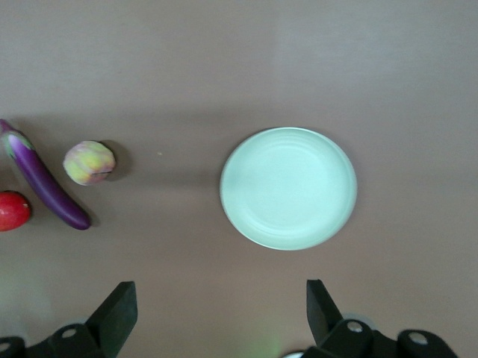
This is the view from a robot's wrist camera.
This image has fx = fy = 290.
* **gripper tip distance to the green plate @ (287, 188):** 14 in
